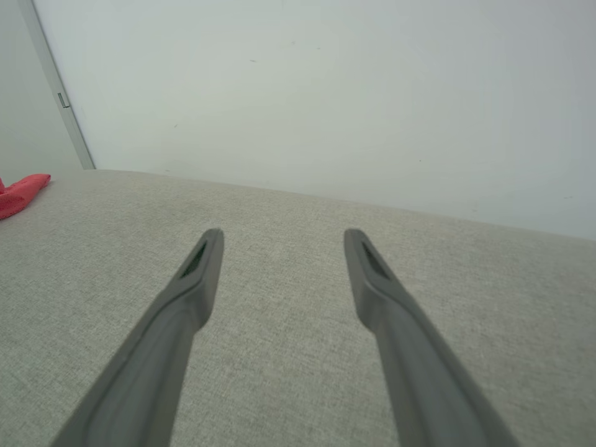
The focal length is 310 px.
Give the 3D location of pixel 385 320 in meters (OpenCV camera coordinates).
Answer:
(0.022, 0.024, 0.077)

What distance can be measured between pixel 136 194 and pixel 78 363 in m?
0.28

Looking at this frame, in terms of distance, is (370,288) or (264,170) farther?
(264,170)

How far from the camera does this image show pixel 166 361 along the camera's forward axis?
0.211 ft

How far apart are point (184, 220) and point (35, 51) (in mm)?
698

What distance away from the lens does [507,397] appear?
16.2cm

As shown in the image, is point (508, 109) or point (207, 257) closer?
point (207, 257)

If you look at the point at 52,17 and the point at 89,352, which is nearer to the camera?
the point at 89,352

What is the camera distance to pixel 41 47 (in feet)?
2.13

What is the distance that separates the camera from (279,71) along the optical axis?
1.644 feet

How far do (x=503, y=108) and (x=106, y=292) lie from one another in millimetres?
508

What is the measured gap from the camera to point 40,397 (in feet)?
0.54

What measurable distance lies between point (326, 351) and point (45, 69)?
904mm

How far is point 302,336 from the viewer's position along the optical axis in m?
0.20

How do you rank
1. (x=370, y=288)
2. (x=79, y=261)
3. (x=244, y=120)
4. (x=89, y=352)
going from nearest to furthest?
1. (x=370, y=288)
2. (x=89, y=352)
3. (x=79, y=261)
4. (x=244, y=120)

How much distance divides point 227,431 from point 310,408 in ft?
0.14

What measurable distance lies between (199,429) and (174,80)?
62.1 cm

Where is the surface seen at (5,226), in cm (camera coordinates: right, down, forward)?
(-35.9, 0.4, 34.0)

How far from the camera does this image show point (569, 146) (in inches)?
15.86

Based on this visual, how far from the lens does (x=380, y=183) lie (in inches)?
20.59

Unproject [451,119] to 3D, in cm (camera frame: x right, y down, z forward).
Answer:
(21.9, -14.9, 44.1)

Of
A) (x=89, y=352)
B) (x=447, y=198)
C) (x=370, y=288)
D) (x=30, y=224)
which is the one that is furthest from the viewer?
(x=447, y=198)

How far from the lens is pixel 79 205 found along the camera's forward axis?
38.4 centimetres
